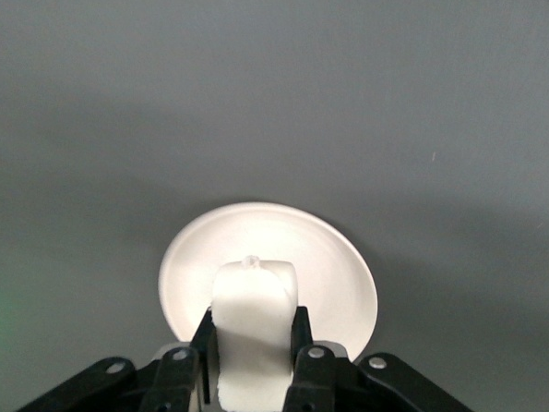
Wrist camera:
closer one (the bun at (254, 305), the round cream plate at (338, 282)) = bun
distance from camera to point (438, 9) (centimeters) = 24.8
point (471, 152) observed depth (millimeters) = 278
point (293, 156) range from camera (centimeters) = 29.9
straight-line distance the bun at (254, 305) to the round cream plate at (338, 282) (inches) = 8.2
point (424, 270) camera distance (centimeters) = 31.9
